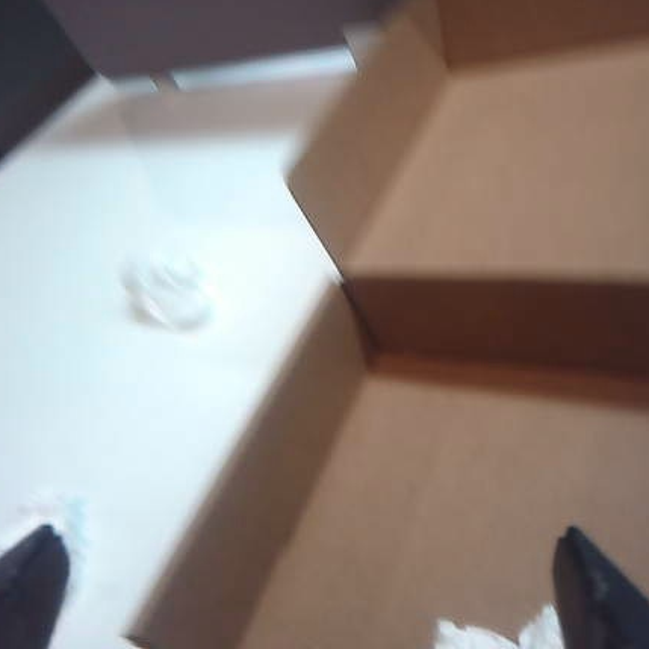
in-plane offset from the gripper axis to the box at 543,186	Right: 3.4 inches; down: 2.2 inches.
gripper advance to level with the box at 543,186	10.1 inches.
